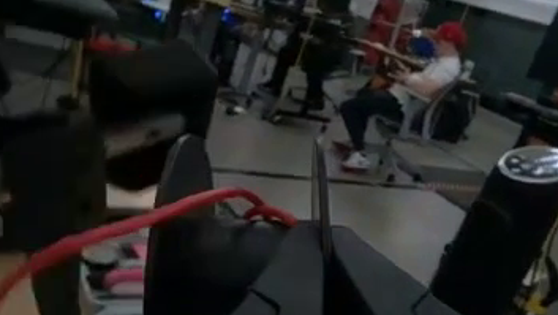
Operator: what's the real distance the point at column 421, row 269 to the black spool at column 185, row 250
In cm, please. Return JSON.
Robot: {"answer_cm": 274.6}
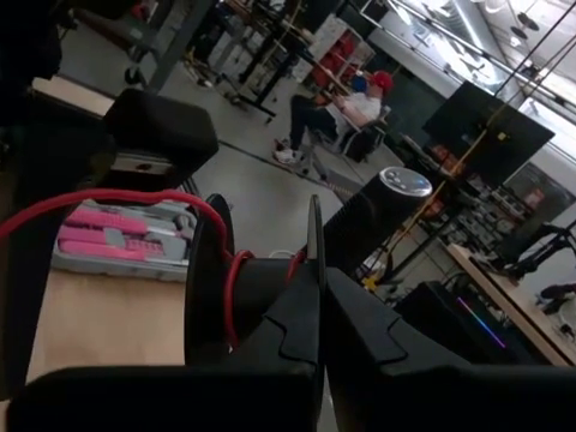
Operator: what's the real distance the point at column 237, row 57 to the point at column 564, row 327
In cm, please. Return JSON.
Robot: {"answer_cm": 365.4}
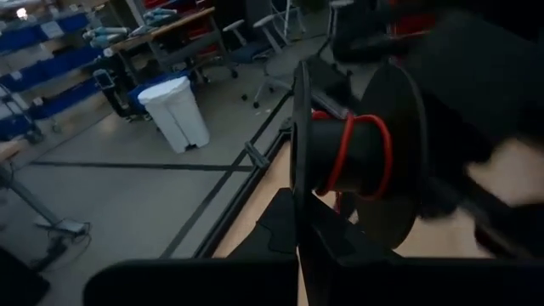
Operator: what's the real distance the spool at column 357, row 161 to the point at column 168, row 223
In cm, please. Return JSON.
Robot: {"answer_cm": 193.5}
